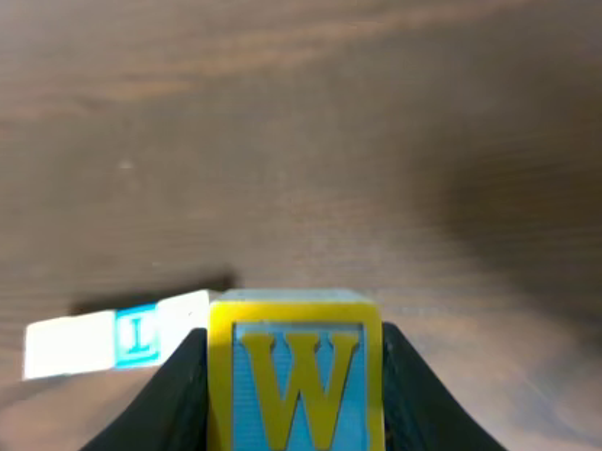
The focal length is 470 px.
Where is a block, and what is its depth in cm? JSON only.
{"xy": [293, 337], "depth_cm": 7.8}
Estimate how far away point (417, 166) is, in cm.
26.3
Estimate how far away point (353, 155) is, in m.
0.277
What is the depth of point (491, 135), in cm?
25.5
